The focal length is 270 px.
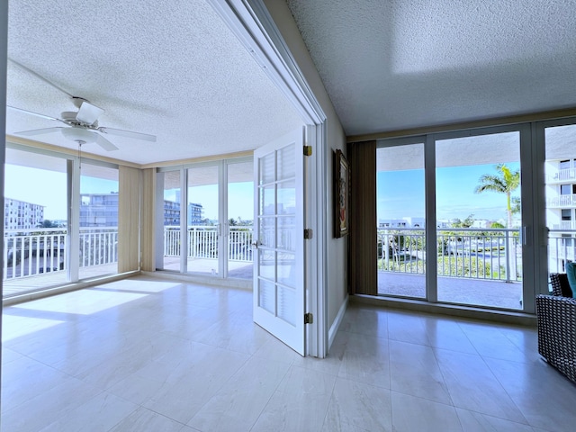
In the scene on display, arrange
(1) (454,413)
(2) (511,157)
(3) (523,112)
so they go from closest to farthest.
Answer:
(1) (454,413)
(3) (523,112)
(2) (511,157)

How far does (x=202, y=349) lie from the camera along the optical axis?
2.42 meters

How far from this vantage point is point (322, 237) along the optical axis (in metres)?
2.33

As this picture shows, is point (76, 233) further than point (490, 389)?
Yes

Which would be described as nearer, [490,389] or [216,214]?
[490,389]

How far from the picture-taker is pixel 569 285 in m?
2.26

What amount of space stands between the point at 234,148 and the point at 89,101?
2.01 m

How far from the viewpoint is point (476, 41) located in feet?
5.90

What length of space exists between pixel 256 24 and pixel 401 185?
3.83m

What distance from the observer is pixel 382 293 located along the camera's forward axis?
148 inches

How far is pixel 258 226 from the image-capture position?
3.07m

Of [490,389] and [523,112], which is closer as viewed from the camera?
[490,389]

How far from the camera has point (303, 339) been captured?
2324 mm

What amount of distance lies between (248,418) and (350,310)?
208 centimetres

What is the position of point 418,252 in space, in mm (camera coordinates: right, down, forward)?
(2378, 666, 4859)

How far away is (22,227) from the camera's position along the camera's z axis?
4.02 meters

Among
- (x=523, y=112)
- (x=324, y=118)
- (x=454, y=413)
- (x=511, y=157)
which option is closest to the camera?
(x=454, y=413)

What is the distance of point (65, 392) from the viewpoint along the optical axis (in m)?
1.86

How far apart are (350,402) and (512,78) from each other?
284cm

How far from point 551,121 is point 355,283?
289cm

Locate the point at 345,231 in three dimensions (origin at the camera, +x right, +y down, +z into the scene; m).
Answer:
(0.68, 0.19, 3.17)

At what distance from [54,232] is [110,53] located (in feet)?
12.8

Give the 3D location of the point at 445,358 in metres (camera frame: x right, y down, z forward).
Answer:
(1.35, 1.22, 2.28)
